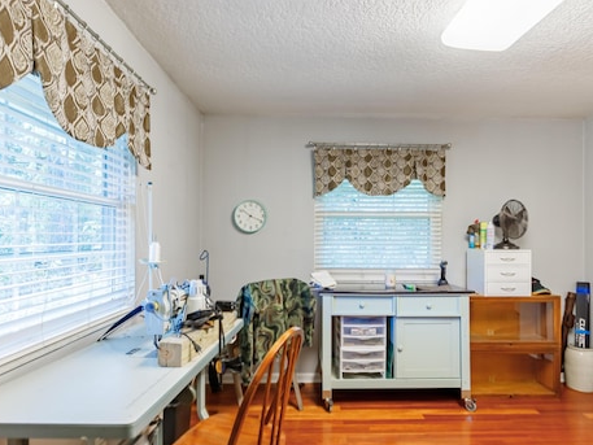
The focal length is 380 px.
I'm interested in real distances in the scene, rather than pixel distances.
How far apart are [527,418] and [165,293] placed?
8.69 ft

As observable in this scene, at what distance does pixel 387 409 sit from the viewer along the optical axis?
281 cm

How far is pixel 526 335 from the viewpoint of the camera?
328 cm

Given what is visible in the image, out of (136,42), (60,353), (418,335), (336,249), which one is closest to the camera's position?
(60,353)

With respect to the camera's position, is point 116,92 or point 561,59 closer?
point 116,92

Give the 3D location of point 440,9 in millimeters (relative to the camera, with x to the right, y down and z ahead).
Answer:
(683, -1003, 1813)

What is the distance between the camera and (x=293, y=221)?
3.45 m

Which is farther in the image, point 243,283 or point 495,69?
point 243,283

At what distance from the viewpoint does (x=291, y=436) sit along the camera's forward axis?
2420 mm

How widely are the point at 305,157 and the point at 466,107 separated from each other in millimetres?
1418

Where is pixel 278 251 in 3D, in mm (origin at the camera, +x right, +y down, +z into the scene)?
(-158, 260, 3443)

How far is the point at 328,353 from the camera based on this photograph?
9.41 ft

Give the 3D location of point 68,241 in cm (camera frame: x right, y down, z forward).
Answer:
(-96, 8, 166)

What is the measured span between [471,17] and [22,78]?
1742 millimetres

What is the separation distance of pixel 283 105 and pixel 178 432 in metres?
2.46

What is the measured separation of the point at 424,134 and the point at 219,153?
6.12 ft

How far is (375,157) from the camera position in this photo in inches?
133

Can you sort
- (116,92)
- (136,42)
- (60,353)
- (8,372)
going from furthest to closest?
(136,42) → (116,92) → (60,353) → (8,372)

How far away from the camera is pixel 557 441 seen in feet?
7.56

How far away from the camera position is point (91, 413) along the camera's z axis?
104 cm

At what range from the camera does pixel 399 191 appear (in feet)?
11.1

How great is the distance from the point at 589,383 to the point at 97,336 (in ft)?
12.1

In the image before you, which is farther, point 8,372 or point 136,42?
point 136,42
